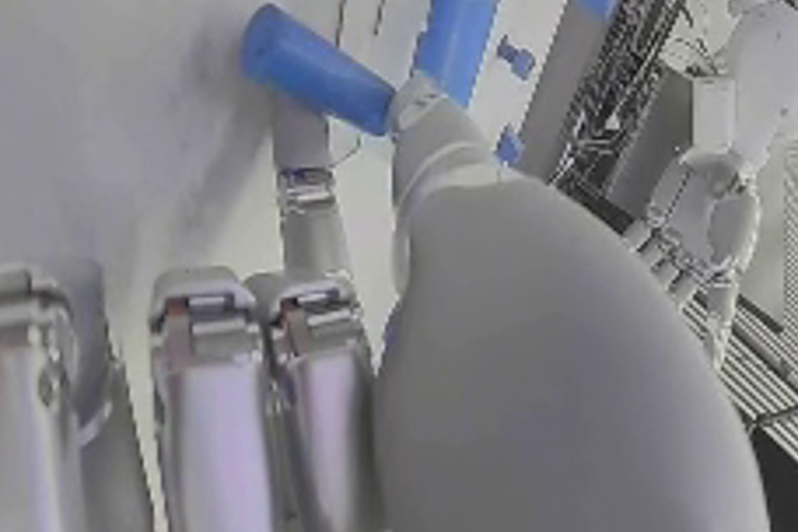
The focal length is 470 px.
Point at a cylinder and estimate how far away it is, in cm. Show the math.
Pixel: (453, 40)
Endpoints: (427, 22), (488, 40)
Span in the image = √((488 − 427)² + (40 − 22)²) = 64 px
Physical span ≈ 2.3 cm
Distance from the camera = focal length × physical span / span in the image = 470 × 2.3 / 64 = 16.9 cm
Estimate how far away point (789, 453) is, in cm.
108.2
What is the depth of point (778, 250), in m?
0.730
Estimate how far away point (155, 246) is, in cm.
12.1
